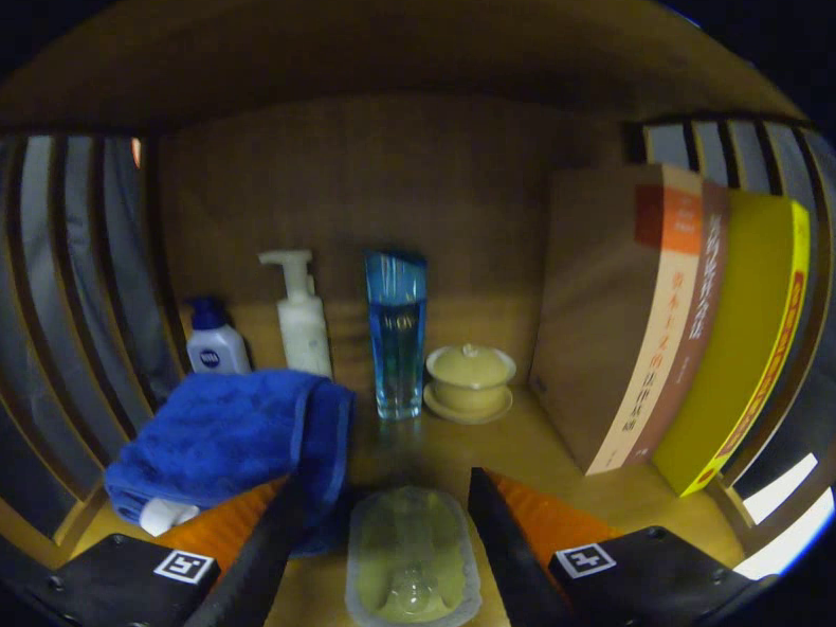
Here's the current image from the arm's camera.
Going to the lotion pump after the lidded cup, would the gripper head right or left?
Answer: left
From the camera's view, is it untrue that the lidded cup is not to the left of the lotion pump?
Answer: no
